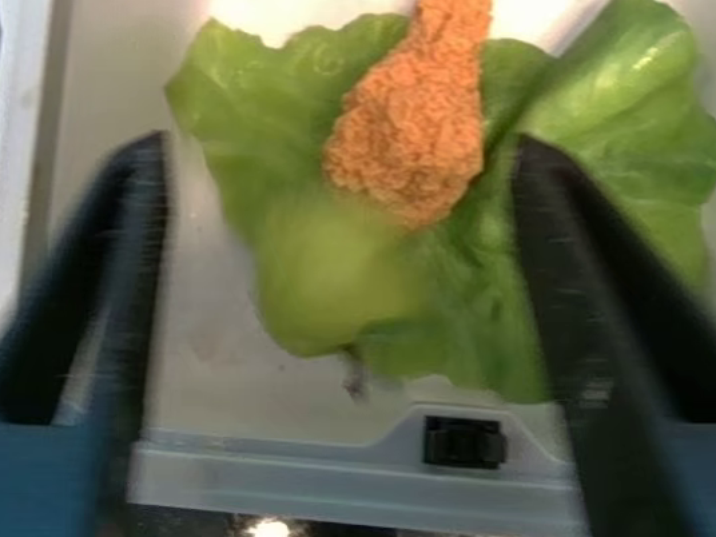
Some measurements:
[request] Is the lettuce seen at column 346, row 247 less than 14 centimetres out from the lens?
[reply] no
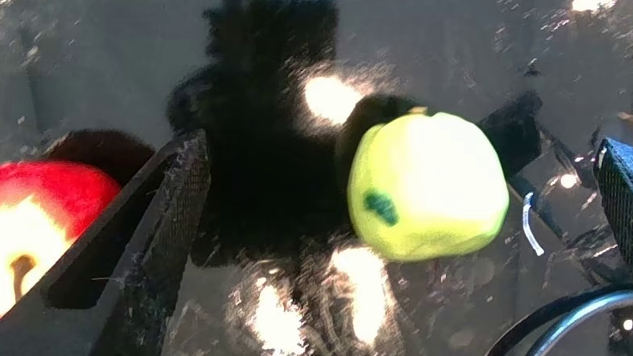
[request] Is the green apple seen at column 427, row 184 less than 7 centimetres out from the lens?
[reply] no
